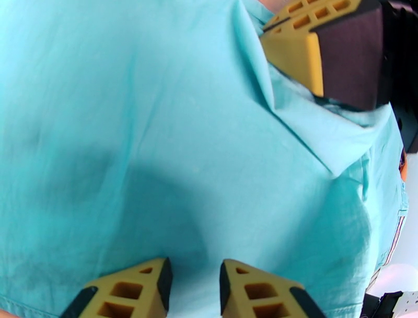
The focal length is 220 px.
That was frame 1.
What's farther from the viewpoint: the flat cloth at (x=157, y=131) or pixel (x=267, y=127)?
pixel (x=267, y=127)
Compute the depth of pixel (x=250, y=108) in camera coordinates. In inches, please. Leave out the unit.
4.3
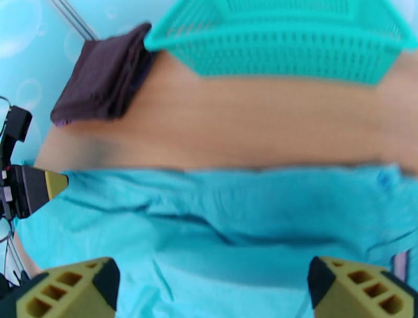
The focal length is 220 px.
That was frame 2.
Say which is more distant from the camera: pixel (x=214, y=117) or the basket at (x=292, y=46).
pixel (x=214, y=117)
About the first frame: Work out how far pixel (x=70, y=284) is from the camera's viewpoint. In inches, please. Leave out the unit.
2.8
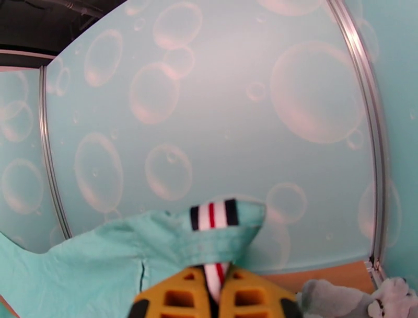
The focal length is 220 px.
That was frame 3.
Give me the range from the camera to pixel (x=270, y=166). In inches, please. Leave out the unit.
19.8
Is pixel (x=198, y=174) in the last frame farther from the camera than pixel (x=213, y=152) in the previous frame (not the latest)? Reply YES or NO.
YES
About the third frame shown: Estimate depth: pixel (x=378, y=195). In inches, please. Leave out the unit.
15.8
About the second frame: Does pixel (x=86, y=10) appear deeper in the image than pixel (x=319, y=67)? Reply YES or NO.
YES
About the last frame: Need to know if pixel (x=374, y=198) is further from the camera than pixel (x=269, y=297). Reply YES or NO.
YES
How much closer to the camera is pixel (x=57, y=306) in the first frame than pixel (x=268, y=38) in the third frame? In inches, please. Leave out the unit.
15.6
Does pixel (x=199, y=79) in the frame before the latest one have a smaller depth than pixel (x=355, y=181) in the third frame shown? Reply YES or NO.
YES
